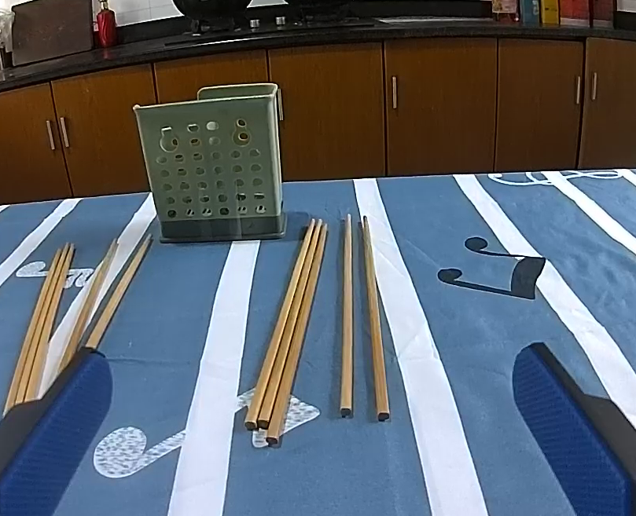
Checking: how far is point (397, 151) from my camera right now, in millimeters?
Approximately 1645mm.
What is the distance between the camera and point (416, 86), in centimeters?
Estimated at 153.6cm.
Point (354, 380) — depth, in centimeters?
About 30.0cm from the camera.
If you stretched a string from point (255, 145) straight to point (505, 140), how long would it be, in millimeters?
1471mm or so.
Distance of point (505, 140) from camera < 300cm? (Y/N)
Y
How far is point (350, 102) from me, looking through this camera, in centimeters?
Depth: 154.5cm.
